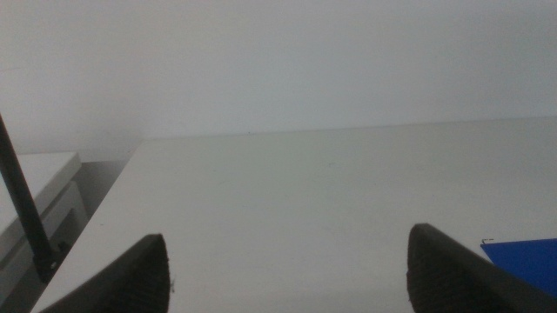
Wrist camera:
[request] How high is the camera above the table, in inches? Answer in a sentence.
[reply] It's 10.1 inches up.
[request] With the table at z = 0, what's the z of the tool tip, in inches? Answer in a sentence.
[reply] I'd estimate 6.9 inches.
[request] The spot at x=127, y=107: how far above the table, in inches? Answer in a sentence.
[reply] It's 2.4 inches up.
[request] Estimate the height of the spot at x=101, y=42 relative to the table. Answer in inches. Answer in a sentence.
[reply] It's 6.4 inches up.
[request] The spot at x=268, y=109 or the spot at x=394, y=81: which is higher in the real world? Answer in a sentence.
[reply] The spot at x=394, y=81 is higher.
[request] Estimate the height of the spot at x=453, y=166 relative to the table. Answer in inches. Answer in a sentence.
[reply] Its height is 0.0 inches.
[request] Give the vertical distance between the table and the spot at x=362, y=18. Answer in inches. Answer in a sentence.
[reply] It's 6.9 inches up.
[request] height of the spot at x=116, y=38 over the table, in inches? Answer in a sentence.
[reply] Its height is 6.6 inches.
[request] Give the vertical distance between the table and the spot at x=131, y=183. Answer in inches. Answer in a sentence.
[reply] Its height is 0.0 inches.
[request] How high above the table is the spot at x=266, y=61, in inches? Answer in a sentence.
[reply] Its height is 4.8 inches.
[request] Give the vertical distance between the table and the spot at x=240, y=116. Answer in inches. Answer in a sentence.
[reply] Its height is 1.5 inches.
